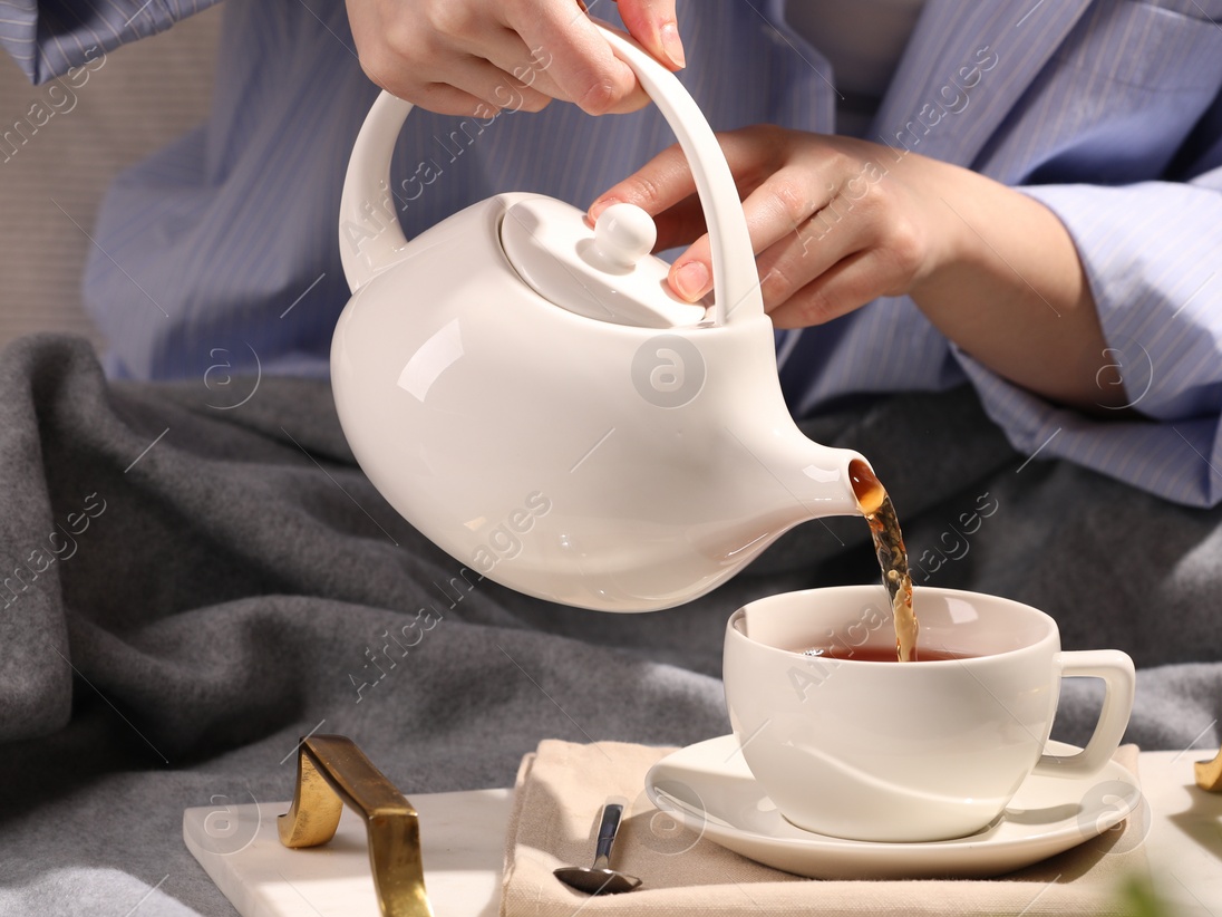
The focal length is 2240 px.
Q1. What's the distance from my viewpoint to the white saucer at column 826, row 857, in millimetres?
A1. Estimated at 710 mm.

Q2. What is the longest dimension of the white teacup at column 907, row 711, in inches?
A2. around 5.0 in

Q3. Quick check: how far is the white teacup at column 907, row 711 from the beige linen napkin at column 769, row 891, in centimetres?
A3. It's about 7.0 cm.

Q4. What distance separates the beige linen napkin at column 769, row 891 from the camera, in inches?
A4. 27.2 in or so.

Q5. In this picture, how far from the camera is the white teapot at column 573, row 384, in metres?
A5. Around 0.662 m.

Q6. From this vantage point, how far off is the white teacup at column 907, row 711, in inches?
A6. About 27.2 in.

